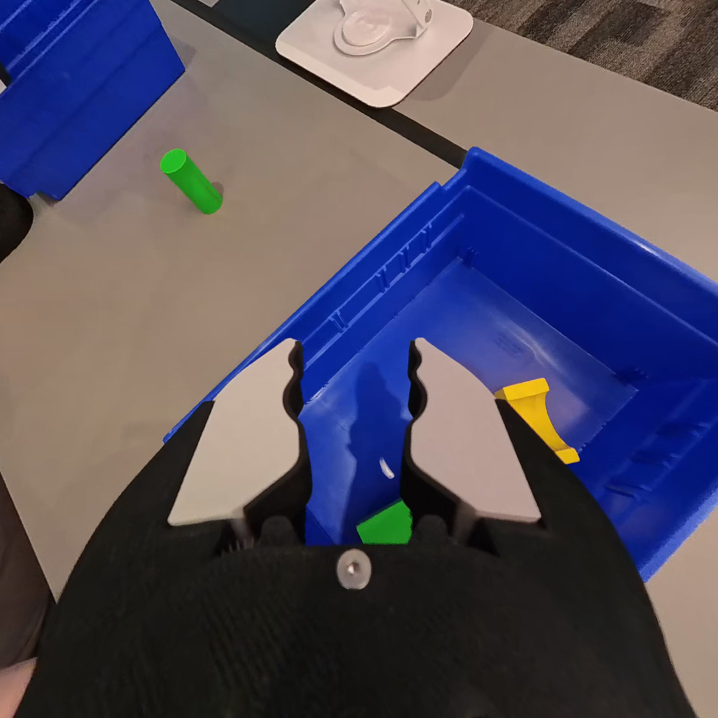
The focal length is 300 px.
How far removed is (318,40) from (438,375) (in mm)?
526

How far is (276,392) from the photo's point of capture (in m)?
0.096

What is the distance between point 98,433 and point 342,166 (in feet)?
1.302

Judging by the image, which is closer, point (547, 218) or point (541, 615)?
point (541, 615)

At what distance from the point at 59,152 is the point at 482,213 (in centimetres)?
53.3

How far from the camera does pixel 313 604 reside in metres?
0.046

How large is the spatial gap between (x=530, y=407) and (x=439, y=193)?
170 mm

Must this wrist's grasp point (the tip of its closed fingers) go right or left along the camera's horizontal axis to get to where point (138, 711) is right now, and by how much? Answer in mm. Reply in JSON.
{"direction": "left", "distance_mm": 26}

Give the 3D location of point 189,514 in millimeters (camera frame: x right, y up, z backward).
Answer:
(-35, -32, -62)

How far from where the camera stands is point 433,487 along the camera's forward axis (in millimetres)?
68

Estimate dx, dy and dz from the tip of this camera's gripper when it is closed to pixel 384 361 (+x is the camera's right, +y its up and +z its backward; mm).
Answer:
(25, -9, -133)

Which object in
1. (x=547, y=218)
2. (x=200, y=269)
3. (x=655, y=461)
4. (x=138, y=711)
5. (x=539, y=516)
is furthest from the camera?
(x=200, y=269)

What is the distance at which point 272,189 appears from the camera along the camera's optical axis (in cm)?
35.7

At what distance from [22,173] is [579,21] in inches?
76.56

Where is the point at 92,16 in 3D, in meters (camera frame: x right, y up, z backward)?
(-0.302, 0.388, -0.342)

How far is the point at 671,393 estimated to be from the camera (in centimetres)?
20.1

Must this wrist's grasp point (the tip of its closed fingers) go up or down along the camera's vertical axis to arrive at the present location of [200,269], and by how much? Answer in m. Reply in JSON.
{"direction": "up", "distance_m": 0.096}

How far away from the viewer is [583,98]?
0.310 m

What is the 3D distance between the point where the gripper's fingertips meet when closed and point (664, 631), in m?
0.283

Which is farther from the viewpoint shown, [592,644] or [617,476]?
[617,476]

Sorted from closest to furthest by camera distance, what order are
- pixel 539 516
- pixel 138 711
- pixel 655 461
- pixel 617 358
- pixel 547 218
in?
1. pixel 138 711
2. pixel 539 516
3. pixel 655 461
4. pixel 547 218
5. pixel 617 358

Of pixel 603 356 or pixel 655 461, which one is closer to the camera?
pixel 655 461

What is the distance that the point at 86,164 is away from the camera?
42.1 centimetres

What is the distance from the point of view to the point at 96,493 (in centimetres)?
30.2

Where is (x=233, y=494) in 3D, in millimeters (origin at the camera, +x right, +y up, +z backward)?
(-27, -30, -66)

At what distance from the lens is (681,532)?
13.1 centimetres

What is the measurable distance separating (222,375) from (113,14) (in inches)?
17.60
